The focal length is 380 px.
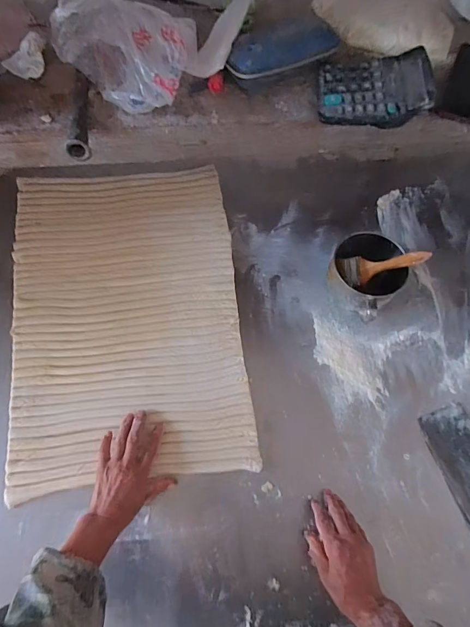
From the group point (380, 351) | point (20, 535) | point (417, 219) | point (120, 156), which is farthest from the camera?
point (417, 219)

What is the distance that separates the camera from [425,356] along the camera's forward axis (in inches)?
29.43

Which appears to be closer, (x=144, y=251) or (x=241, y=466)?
(x=241, y=466)

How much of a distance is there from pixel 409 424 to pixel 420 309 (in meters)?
0.239

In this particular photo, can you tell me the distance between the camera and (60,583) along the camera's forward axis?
1.466 ft

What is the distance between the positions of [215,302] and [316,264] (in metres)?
0.242

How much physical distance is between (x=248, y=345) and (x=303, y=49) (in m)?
0.494

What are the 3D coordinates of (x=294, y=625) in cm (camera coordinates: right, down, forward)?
(9.2, 48.5, 58.5)

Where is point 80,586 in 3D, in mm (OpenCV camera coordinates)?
(-188, 334, 459)

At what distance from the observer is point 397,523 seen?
0.641 metres

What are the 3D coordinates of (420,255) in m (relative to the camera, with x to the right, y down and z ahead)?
(0.343, -0.107, 0.695)

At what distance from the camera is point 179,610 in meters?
0.588

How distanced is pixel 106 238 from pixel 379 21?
63.9 centimetres

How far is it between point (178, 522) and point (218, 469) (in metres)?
0.106

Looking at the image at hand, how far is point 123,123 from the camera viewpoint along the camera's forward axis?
20.58 inches

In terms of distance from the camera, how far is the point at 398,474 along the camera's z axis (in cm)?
66.8

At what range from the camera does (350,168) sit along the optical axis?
94.4 cm

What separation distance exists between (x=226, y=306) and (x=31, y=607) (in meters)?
0.528

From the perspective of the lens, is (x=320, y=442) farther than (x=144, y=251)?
No

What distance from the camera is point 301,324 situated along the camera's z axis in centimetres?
77.3

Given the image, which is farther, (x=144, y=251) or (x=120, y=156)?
(x=144, y=251)

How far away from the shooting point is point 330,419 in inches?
27.64

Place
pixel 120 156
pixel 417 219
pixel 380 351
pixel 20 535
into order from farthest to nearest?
pixel 417 219
pixel 380 351
pixel 20 535
pixel 120 156
